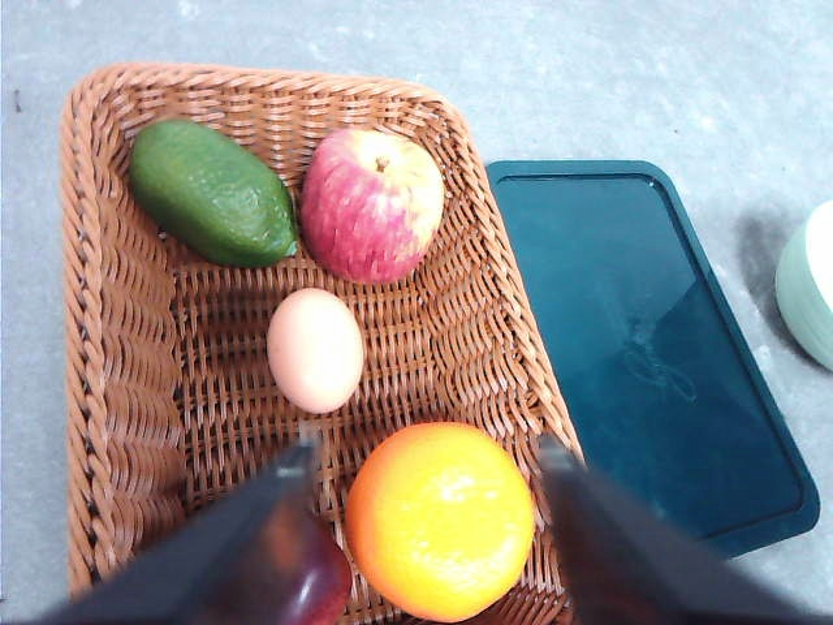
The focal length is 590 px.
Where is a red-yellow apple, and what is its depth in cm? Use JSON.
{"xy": [371, 203], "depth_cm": 26.9}
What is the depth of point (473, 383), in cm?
30.1
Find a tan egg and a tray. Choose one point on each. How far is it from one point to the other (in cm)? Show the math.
Tan egg: pixel (315, 350), depth ≈ 26.0 cm
Tray: pixel (639, 353), depth ≈ 37.7 cm
Gap in the image plane ≈ 18.3 cm
Depth gap = 37.7 − 26.0 = 11.7 cm
Straight-line distance = √(gap in the image plane² + depth gap²) = √(18.3² + 11.7²) = 21.7 cm
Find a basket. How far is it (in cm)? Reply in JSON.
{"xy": [104, 326], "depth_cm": 22.7}
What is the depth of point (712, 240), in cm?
44.9
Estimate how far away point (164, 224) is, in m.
0.282
